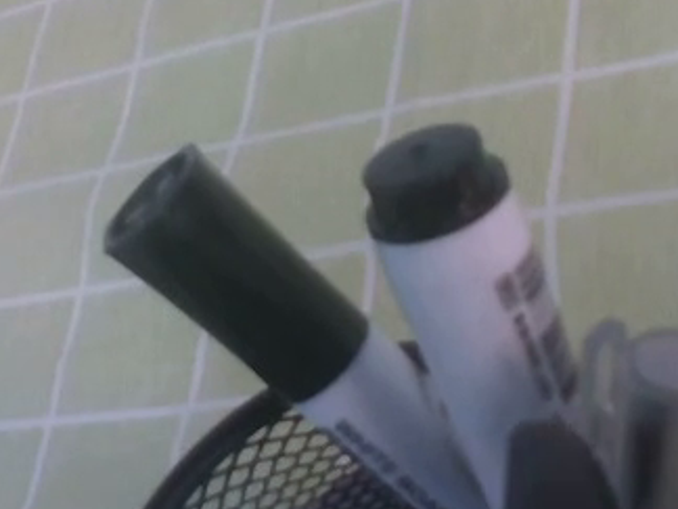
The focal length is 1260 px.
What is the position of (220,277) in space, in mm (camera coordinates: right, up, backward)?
(-13, -3, -140)

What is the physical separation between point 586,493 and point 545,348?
3.5cm

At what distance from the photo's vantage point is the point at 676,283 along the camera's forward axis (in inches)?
10.31

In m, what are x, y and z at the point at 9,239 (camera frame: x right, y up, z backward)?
(-0.100, 0.004, -0.380)

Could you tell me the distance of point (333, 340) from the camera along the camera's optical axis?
5.77 inches

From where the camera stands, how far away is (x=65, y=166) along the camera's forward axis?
1.255 ft

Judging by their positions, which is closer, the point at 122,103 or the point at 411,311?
the point at 411,311

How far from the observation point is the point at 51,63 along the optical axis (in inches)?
16.15

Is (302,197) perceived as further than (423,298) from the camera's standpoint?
Yes

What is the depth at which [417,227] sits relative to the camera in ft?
0.400

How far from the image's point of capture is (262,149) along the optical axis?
0.342 m

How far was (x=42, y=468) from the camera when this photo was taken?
1.081ft

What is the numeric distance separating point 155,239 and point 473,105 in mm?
185

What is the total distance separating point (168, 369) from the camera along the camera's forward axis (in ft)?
1.059

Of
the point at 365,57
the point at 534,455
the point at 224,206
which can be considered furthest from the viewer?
the point at 365,57

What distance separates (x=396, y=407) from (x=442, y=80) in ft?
0.595

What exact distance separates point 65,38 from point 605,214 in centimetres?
20.8

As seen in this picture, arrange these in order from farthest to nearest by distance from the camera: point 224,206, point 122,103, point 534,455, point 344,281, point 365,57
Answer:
point 122,103 → point 365,57 → point 344,281 → point 224,206 → point 534,455

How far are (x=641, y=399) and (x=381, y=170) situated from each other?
0.034 meters

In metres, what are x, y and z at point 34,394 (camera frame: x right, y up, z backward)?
(-0.083, -0.039, -0.344)

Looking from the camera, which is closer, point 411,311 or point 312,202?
point 411,311

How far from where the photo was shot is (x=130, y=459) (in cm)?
31.6
